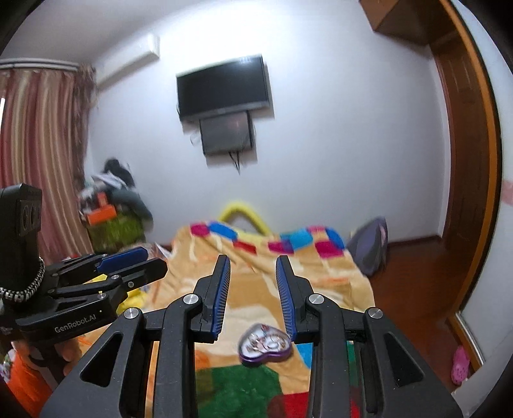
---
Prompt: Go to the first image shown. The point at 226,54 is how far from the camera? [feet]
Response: 4.1

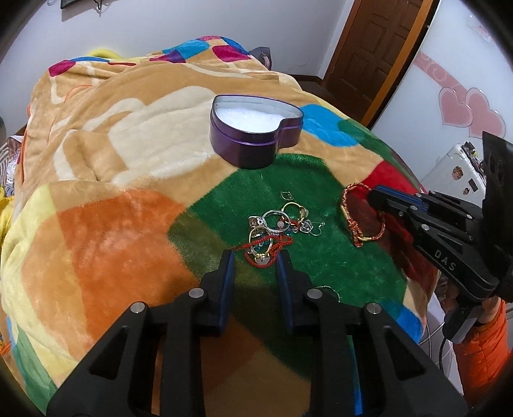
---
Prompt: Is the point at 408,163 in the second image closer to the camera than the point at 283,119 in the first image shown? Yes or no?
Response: yes

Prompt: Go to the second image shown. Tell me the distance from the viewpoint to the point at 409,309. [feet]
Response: 0.4

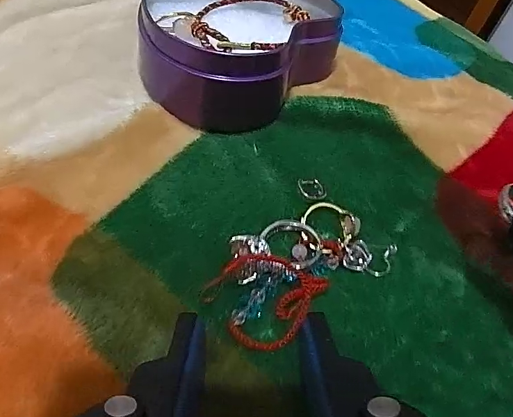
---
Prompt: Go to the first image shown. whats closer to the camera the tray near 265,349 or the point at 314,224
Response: tray near 265,349

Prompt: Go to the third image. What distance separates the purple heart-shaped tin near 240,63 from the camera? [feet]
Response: 0.5

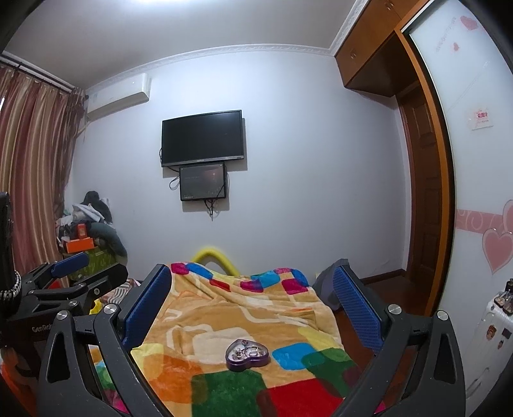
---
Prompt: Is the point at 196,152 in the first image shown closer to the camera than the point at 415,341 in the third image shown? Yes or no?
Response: no

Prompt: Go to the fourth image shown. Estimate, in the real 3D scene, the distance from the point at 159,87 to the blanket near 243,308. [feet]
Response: 6.8

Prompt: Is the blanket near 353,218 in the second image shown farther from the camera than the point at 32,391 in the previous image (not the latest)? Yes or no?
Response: yes

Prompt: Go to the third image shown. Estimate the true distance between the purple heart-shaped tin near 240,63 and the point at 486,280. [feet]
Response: 0.4

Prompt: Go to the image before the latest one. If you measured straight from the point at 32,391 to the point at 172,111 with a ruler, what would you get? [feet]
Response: 0.4

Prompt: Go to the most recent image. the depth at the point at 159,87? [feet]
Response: 5.2

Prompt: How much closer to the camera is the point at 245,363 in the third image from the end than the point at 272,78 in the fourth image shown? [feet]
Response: 4.9

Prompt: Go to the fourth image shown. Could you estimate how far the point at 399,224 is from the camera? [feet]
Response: 5.6

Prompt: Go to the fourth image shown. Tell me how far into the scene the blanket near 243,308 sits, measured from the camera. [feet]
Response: 2.0

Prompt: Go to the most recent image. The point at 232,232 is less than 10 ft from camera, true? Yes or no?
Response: yes

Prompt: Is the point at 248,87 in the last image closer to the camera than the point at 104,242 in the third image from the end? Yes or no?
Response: no

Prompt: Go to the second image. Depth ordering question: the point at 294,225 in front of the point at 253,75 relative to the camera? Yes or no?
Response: yes

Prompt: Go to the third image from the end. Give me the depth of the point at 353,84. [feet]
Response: 4.9

